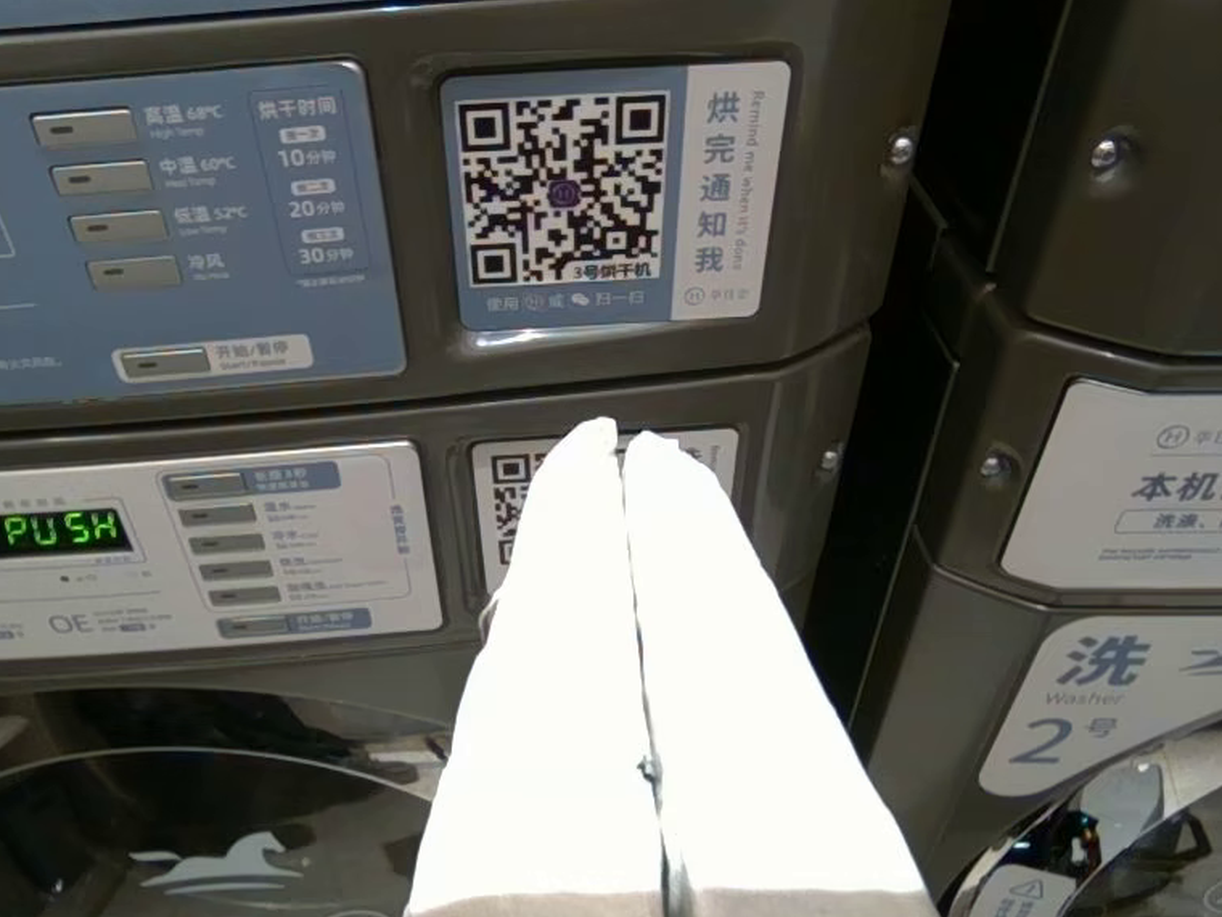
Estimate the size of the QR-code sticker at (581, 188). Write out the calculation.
Real size ≈ 6.2 cm
Edge pixels: (461, 194), (667, 185)
Size in pixels = sqrt((667 - 461)^2 + (194 - 185)^2) = 206 px
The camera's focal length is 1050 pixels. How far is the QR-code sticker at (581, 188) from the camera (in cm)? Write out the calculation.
Depth = focal length * real size / size in pixels = 1050 * 6.2 / 206 = 31.6 cm
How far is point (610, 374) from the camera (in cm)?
36.3
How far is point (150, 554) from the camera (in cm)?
40.3
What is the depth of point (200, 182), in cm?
29.9
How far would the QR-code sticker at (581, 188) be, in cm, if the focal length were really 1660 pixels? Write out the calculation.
Depth = focal length * real size / size in pixels = 1660 * 6.2 / 206 = 50.0 cm
